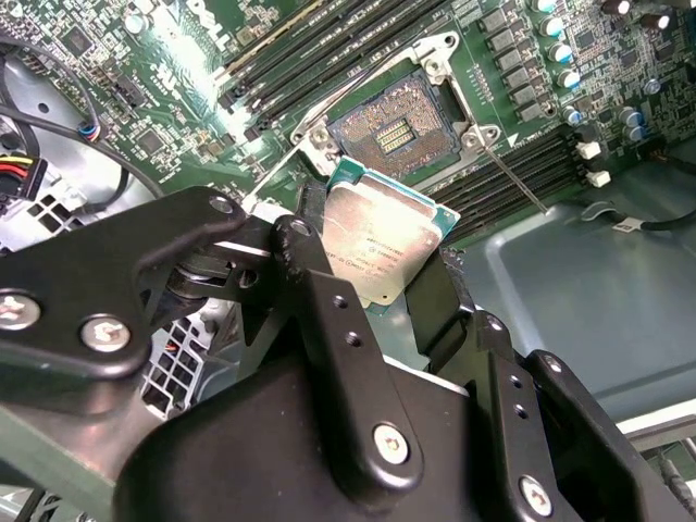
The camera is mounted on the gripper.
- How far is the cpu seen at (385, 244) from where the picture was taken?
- Estimated at 15.2 centimeters.
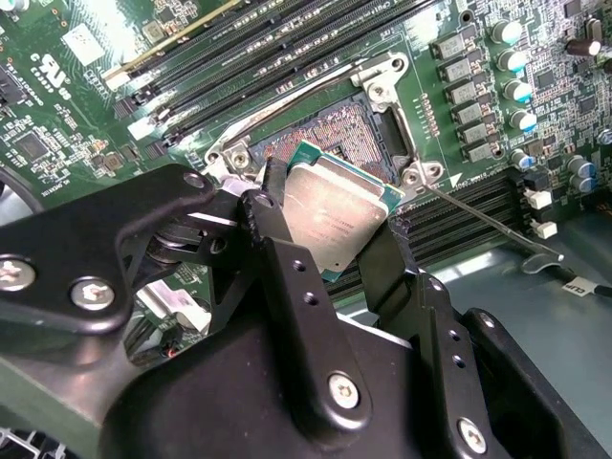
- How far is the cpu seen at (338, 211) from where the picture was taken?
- Estimated at 14.1 centimeters.
